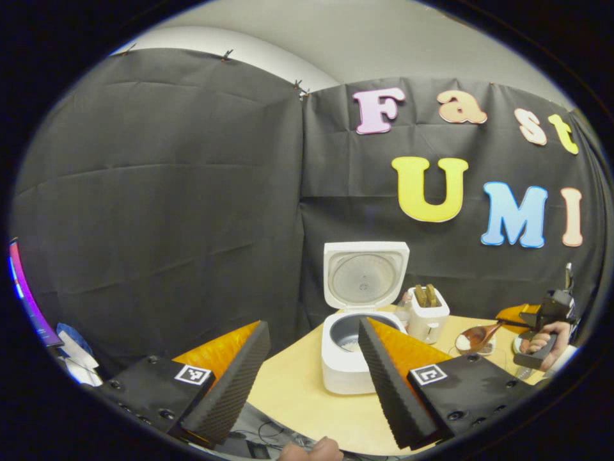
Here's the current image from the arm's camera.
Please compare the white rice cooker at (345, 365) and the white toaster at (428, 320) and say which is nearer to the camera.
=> The white rice cooker
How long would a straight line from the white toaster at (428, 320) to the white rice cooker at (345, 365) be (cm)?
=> 37.6 centimeters
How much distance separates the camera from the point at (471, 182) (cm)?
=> 68.9 centimeters
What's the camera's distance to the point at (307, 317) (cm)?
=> 127.7 centimeters
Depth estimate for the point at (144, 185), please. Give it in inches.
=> 21.3 inches
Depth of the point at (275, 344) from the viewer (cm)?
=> 105.5 centimeters
